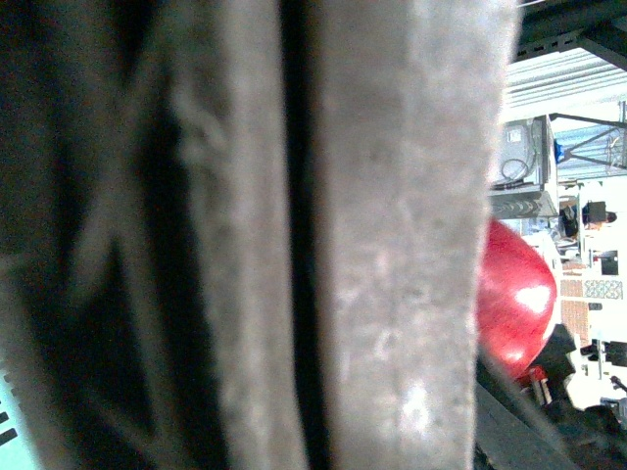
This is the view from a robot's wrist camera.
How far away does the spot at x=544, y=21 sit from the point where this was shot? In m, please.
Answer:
I'd estimate 0.593 m.
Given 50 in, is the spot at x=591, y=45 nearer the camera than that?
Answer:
Yes.
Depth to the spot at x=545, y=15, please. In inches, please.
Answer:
I'd say 23.4 in.
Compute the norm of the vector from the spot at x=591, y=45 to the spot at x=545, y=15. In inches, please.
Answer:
Around 3.2 in, point to point.
